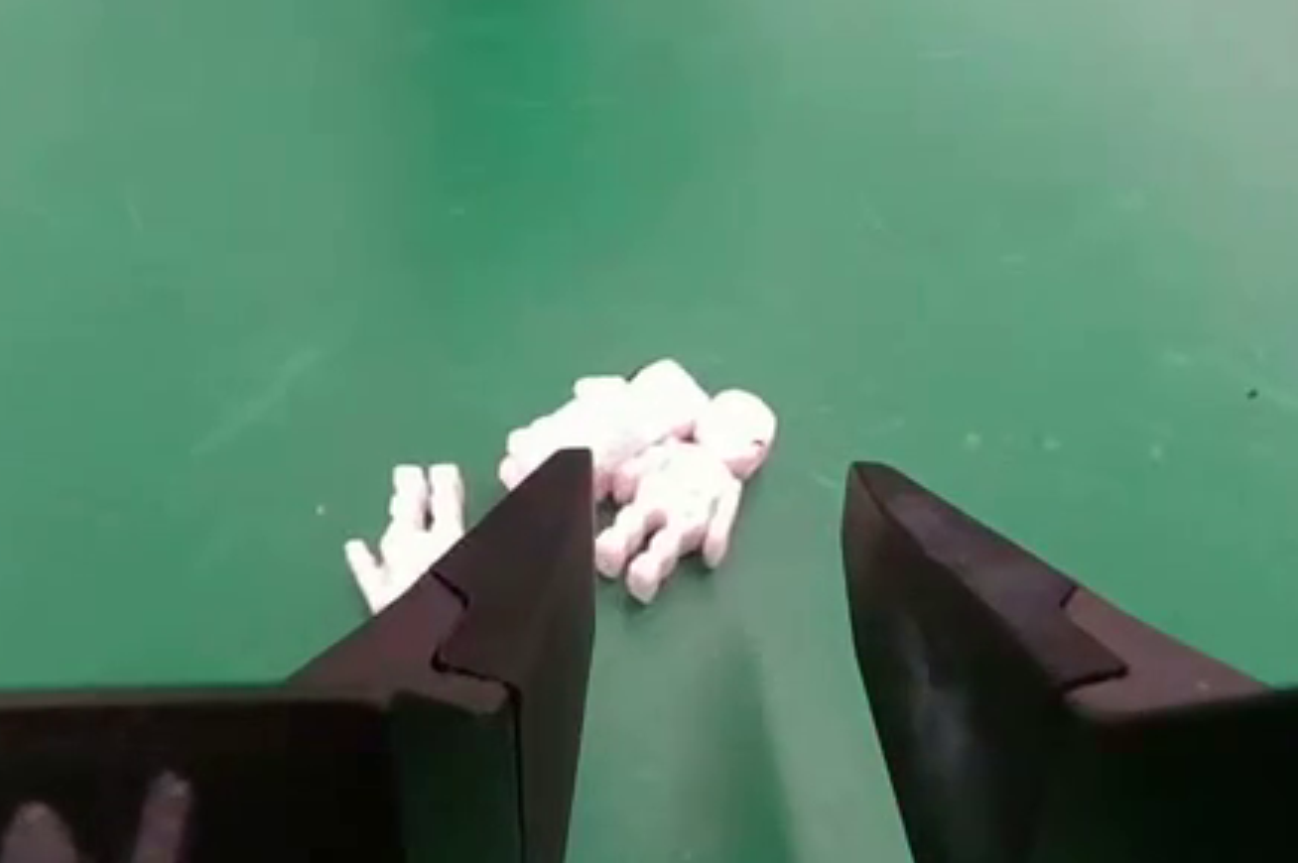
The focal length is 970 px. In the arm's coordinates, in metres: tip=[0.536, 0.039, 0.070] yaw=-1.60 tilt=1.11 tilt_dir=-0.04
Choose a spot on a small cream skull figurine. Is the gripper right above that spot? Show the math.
Small cream skull figurine: at (683, 480)
Going straight down, the gripper lands at: (694, 646)
Offset right in the image ≈ -0.001 m
Offset up in the image ≈ 0.023 m
Image right, in the arm's axes = (cos(yaw), sin(yaw)) = (cos(-1.60), sin(-1.60)) = (-0.029, -1.000)
Image up, in the arm's axes = (-sin(yaw), cos(yaw)) = (1.000, -0.029)
Move = offset right · image right + offset up · image up = -0.001 · (-0.029, -1.000) + 0.023 · (1.000, -0.029) = (0.023, 0.000) m
Goal = tip + move = (0.536, 0.039) + (0.023, 0.000) = (0.559, 0.039) m
Length of the move = √(0.023² + 0.000²) = 0.023 m
Lined up (within 0.02 m)? 0.023 ≥ 0.02, so no
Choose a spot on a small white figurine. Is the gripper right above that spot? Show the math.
Small white figurine: at (424, 531)
Going straight down, the gripper lands at: (694, 646)
Offset right in the image ≈ -0.038 m
Offset up in the image ≈ 0.014 m
Image right, in the arm's axes = (cos(yaw), sin(yaw)) = (cos(-1.60), sin(-1.60)) = (-0.029, -1.000)
Image up, in the arm's axes = (-sin(yaw), cos(yaw)) = (1.000, -0.029)
Move = offset right · image right + offset up · image up = -0.038 · (-0.029, -1.000) + 0.014 · (1.000, -0.029) = (0.015, 0.038) m
Goal = tip + move = (0.536, 0.039) + (0.015, 0.038) = (0.551, 0.077) m
Length of the move = √(0.015² + 0.038²) = 0.041 m
Lined up (within 0.02 m)? 0.041 ≥ 0.02, so no
